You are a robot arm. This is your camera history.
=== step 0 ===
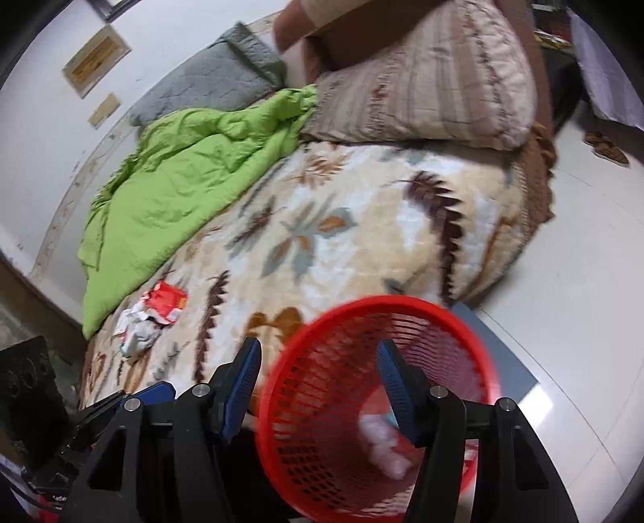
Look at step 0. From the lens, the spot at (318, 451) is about 22.0 centimetres away.
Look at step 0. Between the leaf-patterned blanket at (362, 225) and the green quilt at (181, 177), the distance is 70.8 centimetres.
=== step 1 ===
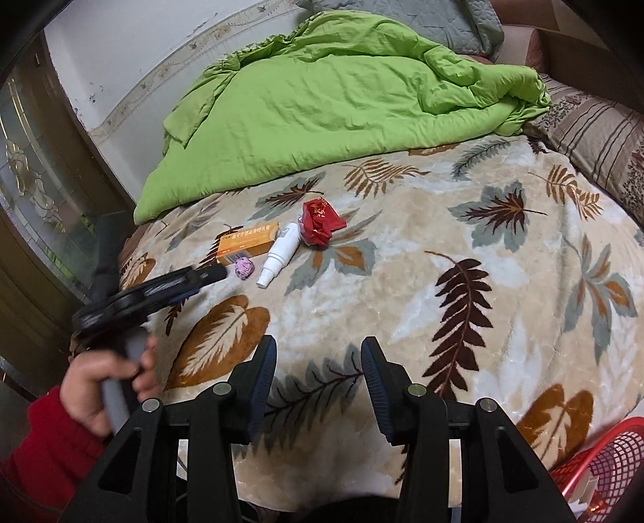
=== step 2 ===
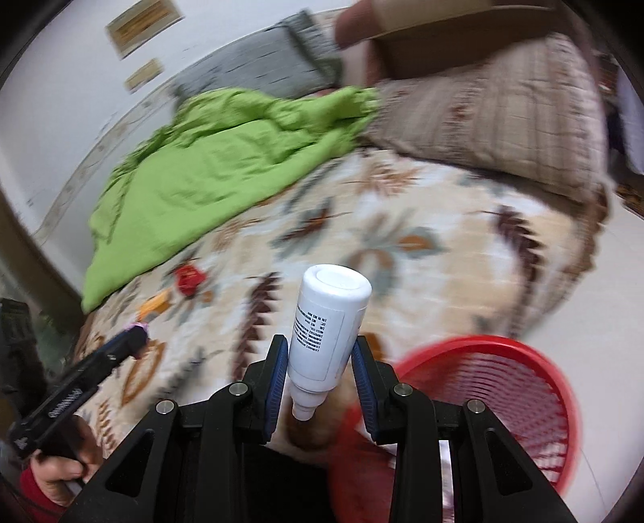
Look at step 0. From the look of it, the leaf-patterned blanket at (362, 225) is 30.6 centimetres from the camera.
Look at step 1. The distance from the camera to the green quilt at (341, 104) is 48.0 centimetres.
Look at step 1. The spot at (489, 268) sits 21.0 centimetres from the camera.
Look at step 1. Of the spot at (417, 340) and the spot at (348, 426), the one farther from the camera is the spot at (417, 340).
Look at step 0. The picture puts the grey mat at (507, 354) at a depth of 27.7 centimetres.
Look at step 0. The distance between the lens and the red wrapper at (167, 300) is 42.4 centimetres.
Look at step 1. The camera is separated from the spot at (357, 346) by 21.2 centimetres.
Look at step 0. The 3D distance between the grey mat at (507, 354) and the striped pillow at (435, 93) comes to 40.1 centimetres.
